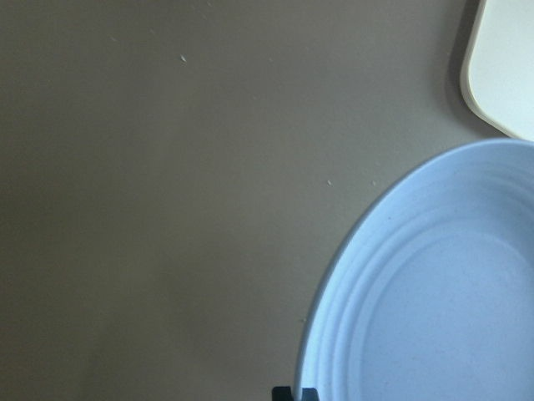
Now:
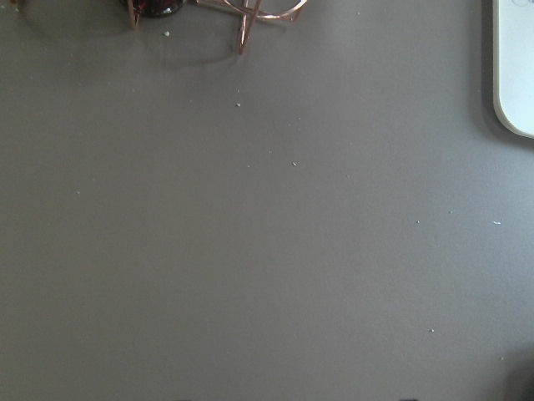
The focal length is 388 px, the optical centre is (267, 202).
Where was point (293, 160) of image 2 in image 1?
[182, 50]
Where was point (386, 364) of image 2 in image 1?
[236, 351]
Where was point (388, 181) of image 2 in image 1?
[305, 120]
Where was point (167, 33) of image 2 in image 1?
out of view
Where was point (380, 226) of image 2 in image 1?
[278, 173]
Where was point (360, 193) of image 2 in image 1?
[263, 122]
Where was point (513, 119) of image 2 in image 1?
[477, 98]
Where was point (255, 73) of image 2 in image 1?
out of view
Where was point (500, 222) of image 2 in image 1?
hidden
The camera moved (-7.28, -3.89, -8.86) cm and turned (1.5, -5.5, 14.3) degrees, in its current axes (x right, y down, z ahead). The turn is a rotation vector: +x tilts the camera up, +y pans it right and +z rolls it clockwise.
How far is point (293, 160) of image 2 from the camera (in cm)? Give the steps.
In image 1: (182, 50)
Lens distortion: small
With the camera's turn undone = (182, 50) rotated by (-1.5, 5.5, -14.3) degrees = (188, 85)
Shift in x = 188 - 293 = -105 px
Pixels from centre = 188 - 267 = -79 px
Depth = (focal length · move right - pixels from centre · move ahead) / shift = (388 · (-7.28) - (-79) · (-8.86)) / (-105) = (-2824.64 - 699.94) / (-105) = -3524.58 / (-105) = 33.6 cm
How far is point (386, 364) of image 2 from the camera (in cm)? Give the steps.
In image 1: (236, 351)
Lens distortion: small
With the camera's turn undone = (236, 351) rotated by (-1.5, 5.5, -14.3) degrees = (312, 361)
Shift in x = 312 - 386 = -74 px
Pixels from centre = 312 - 267 = 45 px
Depth = (focal length · move right - pixels from centre · move ahead) / shift = (388 · (-7.28) - 45 · (-8.86)) / (-74) = (-2824.64 - (-398.7)) / (-74) = -2425.94 / (-74) = 32.8 cm
